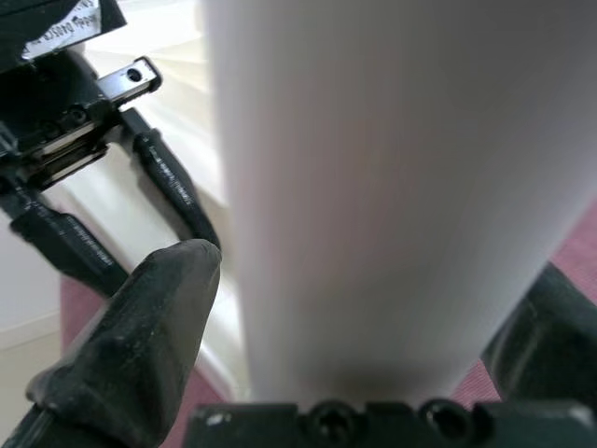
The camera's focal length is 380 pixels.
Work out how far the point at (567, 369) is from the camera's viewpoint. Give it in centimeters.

6.4 cm

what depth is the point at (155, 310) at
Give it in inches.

2.6 in

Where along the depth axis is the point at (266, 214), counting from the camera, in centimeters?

7.0 cm

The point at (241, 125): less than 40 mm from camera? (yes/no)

no

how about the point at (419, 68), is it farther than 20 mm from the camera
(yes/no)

yes

